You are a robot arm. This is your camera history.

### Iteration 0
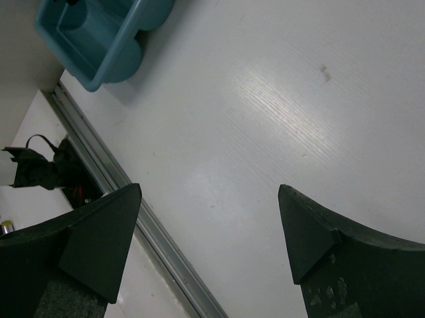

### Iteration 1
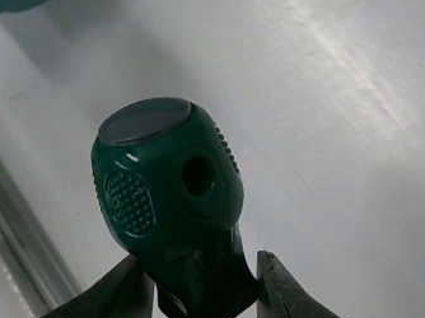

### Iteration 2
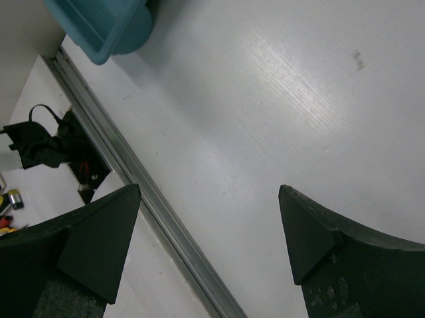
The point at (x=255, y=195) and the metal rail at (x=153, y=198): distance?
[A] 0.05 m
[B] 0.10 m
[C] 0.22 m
[C] 0.22 m
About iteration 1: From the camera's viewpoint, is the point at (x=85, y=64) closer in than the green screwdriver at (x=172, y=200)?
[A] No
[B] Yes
[A] No
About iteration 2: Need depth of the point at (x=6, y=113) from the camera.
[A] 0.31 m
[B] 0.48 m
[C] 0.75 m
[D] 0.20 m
[C] 0.75 m
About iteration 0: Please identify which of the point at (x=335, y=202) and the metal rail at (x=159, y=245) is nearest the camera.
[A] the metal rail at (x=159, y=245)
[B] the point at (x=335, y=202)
[B] the point at (x=335, y=202)
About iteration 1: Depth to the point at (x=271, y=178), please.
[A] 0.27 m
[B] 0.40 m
[B] 0.40 m
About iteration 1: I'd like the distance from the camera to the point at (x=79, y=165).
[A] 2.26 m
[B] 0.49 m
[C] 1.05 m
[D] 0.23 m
[B] 0.49 m
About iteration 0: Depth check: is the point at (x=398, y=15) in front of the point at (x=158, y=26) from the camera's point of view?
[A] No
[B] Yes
[B] Yes
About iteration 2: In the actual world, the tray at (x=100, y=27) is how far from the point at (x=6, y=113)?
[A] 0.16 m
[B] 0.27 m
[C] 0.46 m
[C] 0.46 m
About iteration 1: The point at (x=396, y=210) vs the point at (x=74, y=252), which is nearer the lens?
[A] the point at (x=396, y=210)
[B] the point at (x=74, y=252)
[A] the point at (x=396, y=210)
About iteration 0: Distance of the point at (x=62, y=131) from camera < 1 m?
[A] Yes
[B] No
[A] Yes
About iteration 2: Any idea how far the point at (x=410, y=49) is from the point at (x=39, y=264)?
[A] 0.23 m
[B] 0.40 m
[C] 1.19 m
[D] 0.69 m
[B] 0.40 m
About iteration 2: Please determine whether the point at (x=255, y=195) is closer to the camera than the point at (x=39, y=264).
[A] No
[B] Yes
[A] No
